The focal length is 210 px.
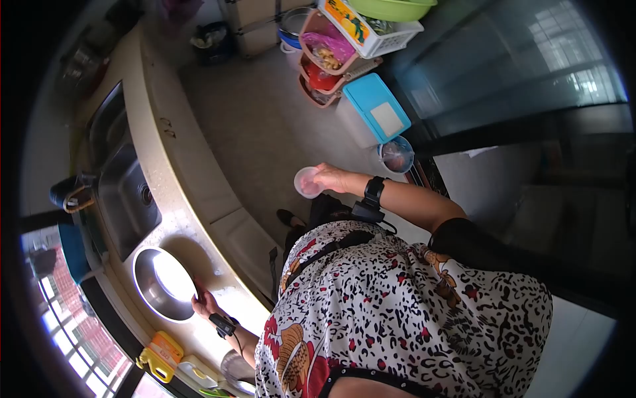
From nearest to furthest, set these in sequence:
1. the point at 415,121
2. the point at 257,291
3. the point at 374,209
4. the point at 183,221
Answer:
1. the point at 374,209
2. the point at 183,221
3. the point at 257,291
4. the point at 415,121

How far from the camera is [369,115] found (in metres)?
1.04

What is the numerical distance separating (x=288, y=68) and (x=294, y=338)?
1562 mm

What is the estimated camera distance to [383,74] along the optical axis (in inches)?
41.74

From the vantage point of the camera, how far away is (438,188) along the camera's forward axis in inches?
62.52

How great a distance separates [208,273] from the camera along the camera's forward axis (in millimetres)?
512

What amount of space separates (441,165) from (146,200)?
2067 mm

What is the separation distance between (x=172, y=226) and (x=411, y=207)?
27.38 inches

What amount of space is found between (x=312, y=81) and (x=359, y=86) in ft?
0.91

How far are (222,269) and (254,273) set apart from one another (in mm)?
152

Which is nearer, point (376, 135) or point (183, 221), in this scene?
point (183, 221)

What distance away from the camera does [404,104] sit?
3.766ft

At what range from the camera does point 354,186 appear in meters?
0.44

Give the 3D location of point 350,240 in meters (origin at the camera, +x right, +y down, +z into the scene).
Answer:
(0.036, 0.081, 0.377)

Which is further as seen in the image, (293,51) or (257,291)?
(293,51)

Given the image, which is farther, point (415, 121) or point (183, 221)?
point (415, 121)

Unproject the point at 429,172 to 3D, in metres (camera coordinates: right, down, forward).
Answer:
(0.820, -0.205, 1.551)

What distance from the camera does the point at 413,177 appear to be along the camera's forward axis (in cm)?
146.4

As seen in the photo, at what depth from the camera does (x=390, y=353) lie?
0.13 metres

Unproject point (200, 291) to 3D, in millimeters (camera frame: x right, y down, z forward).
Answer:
(-416, 297, 500)

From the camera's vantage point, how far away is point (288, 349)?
19.3cm

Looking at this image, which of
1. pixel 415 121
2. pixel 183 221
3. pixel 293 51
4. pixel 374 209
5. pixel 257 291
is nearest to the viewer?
pixel 374 209

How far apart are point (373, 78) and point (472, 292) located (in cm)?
120.5
